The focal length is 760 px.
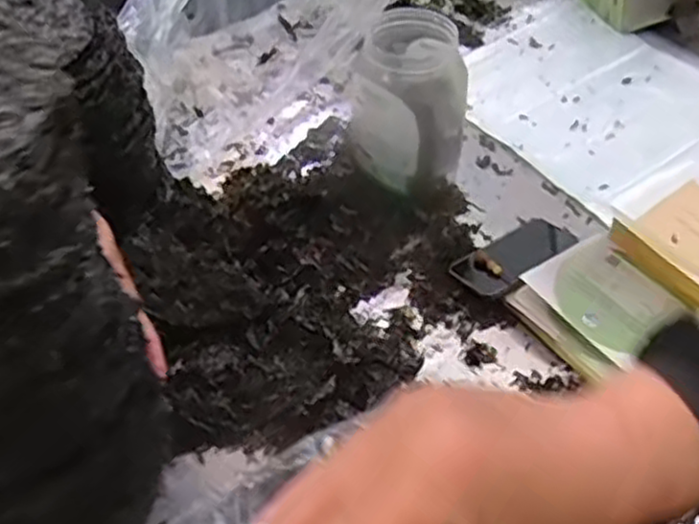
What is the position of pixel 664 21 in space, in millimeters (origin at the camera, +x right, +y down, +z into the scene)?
(533, -407, 1271)

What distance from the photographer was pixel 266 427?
764mm

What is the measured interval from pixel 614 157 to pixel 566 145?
70 mm

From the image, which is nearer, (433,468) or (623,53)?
(433,468)

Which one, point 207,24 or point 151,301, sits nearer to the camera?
point 151,301

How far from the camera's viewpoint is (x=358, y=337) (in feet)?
2.767

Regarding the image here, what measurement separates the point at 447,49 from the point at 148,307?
45.6 cm

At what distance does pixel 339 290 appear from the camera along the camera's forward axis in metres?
0.894

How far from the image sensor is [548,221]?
970 mm

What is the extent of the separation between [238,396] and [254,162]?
0.393 meters

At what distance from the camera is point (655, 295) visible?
0.840m

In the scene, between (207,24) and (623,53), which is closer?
(623,53)

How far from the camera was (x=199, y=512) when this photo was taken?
0.713m

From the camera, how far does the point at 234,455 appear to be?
75.7cm

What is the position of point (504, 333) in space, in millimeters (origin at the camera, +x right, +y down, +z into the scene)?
(176, 82, 853)

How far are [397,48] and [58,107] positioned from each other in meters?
0.539

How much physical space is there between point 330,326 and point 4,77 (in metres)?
0.473

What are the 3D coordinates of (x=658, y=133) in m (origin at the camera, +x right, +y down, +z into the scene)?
(0.467, -0.194, 1.132)

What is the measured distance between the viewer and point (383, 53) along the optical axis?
0.900 m

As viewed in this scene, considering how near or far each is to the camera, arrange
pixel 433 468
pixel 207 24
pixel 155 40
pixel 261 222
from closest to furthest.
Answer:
pixel 433 468 < pixel 261 222 < pixel 155 40 < pixel 207 24

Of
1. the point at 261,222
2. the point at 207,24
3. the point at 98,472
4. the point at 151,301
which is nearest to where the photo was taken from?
the point at 98,472

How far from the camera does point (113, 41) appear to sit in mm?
856

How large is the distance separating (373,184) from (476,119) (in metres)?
0.226
